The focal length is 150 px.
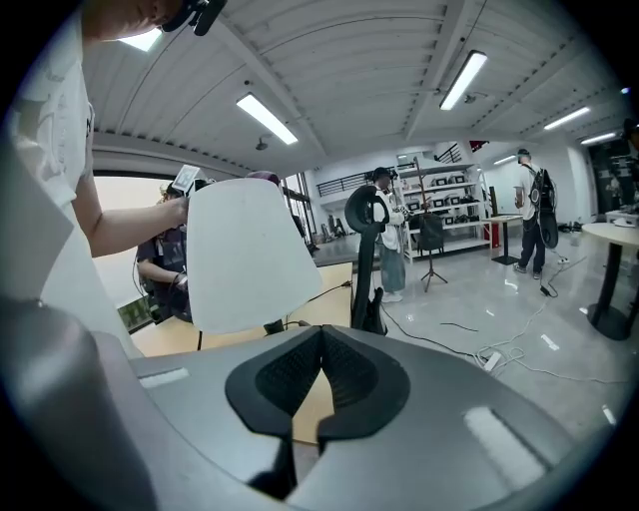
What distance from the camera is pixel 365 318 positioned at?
61.5cm

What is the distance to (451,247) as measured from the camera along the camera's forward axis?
8.306 feet

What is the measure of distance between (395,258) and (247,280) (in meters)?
1.620

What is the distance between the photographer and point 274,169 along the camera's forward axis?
12.025 feet

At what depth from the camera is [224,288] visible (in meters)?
0.138

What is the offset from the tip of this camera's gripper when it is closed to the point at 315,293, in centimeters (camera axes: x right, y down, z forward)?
(-0.2, 0.1, 8.7)

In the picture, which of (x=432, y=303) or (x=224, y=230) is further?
(x=432, y=303)

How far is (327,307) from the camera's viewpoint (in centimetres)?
52.5

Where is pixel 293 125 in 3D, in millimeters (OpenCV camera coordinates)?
(-482, -2159, 2086)

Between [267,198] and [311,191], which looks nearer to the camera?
[267,198]

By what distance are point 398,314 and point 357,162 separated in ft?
17.232

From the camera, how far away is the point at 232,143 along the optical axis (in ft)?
6.920

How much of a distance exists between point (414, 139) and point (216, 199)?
4.241 m

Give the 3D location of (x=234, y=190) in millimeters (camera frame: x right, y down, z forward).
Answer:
(-103, -74, 156)

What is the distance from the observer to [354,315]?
0.481m

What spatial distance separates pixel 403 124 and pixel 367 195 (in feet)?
11.433

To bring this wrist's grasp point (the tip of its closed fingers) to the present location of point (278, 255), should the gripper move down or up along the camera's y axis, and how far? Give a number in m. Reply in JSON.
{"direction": "up", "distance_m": 0.049}

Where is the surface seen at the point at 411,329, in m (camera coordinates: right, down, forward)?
(0.818, 0.702, 1.160)

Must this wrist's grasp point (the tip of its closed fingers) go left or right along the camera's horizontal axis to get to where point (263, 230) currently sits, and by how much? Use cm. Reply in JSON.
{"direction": "left", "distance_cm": 6.0}

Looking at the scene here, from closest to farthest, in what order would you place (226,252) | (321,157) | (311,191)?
(226,252), (321,157), (311,191)

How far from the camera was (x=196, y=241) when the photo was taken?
146mm

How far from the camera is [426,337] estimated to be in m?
1.013

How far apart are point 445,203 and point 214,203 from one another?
363.6cm

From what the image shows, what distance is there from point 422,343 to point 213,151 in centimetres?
397.6

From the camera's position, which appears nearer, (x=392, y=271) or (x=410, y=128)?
(x=392, y=271)

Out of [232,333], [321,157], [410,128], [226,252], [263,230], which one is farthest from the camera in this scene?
[321,157]

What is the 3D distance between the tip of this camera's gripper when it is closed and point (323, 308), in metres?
0.443
